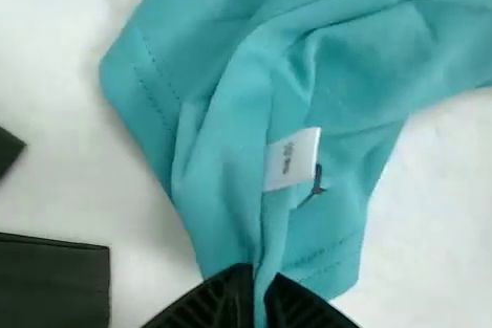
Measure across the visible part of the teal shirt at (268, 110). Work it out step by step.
True span: about 10.0 cm
Edges: (137, 8), (372, 190)
Span in the image = sqrt((372 - 137)^2 + (190 - 8)^2) = 297 px
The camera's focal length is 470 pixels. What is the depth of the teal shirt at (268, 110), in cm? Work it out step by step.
Depth = focal length * true span / span in the image = 470 * 10.0 / 297 = 15.8 cm
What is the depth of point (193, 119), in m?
0.155
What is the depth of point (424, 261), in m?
0.189
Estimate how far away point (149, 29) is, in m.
0.154
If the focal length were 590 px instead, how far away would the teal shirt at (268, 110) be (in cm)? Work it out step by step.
Depth = focal length * true span / span in the image = 590 * 10.0 / 297 = 19.9 cm
